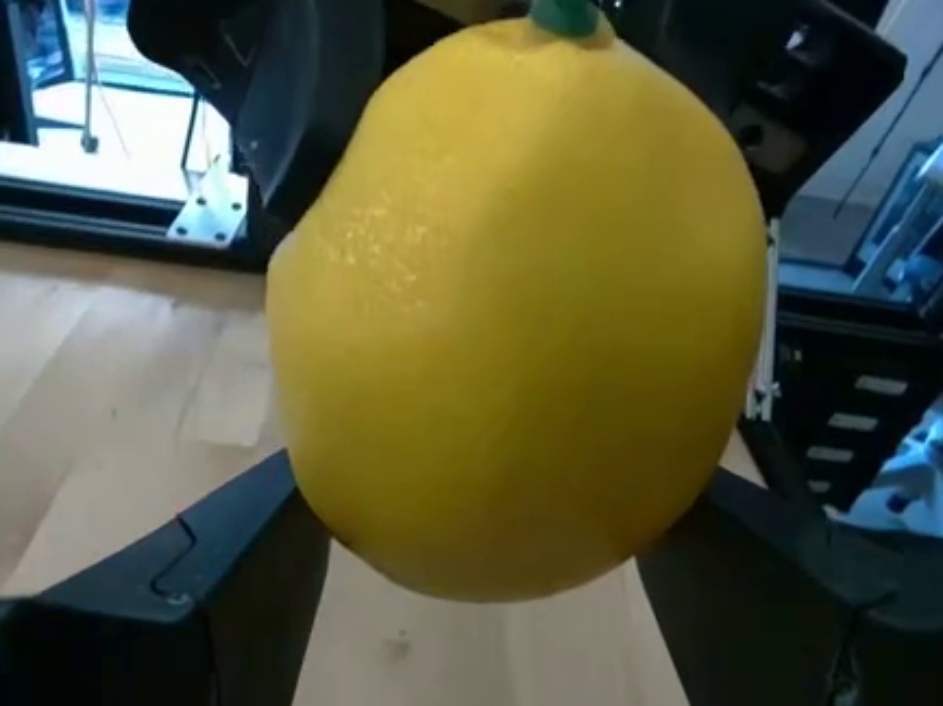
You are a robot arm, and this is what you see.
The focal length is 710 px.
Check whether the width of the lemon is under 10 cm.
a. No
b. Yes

b

